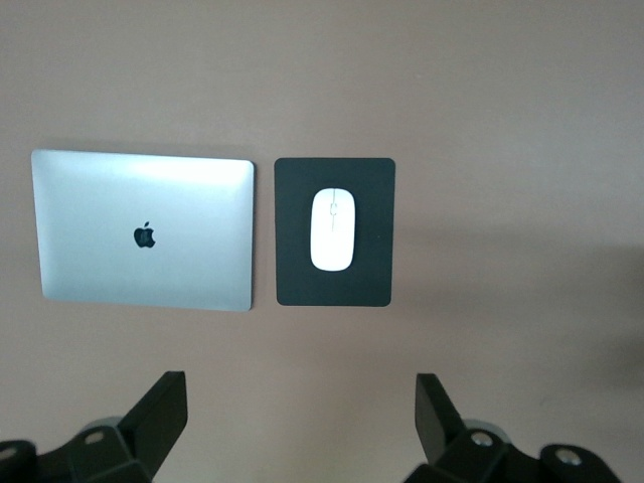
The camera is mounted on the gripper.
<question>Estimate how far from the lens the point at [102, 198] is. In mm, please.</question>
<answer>535 mm.</answer>
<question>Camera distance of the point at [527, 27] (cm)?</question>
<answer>49.5 cm.</answer>
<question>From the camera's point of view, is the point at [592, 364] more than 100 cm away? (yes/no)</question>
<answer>No.</answer>
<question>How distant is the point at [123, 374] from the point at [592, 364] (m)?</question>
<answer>0.704 m.</answer>
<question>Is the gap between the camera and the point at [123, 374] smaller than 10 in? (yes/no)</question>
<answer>No.</answer>
